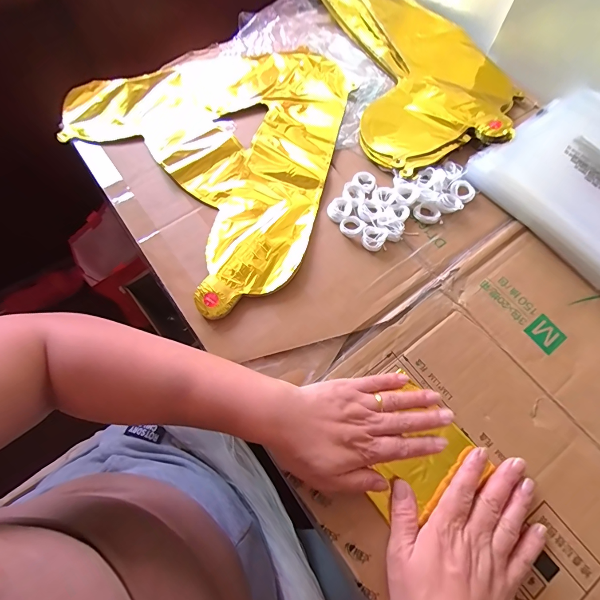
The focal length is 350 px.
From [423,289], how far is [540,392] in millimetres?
149

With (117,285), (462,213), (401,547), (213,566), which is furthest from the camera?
(117,285)

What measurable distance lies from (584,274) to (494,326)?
13.1 centimetres

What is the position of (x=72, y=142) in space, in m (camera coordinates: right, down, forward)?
(-0.305, -0.211, 0.475)

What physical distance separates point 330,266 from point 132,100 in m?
0.380

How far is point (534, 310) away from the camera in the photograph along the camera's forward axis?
38.5 centimetres

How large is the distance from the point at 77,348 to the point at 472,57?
705 millimetres

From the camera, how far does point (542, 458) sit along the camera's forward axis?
327 mm

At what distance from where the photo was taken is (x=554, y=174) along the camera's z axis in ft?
1.392

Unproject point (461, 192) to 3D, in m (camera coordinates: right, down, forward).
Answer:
(0.198, -0.132, 0.433)

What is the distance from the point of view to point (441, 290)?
15.33 inches

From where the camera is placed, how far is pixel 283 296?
38.0cm

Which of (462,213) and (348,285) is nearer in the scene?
(348,285)

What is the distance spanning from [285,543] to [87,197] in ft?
2.522

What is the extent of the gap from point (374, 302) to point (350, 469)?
16.9cm

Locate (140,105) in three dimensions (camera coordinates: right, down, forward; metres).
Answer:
(-0.225, -0.275, 0.500)

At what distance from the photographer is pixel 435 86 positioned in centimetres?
50.1

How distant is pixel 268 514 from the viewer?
467 millimetres

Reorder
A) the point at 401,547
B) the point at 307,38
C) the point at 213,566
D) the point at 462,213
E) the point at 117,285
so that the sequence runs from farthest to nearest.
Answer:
1. the point at 117,285
2. the point at 307,38
3. the point at 462,213
4. the point at 213,566
5. the point at 401,547

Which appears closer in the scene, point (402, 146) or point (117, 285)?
point (402, 146)

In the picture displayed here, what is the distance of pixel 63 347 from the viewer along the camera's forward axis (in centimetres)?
26.3

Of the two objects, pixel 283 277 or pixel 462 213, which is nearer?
pixel 283 277

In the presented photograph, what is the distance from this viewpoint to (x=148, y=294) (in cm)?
92.8
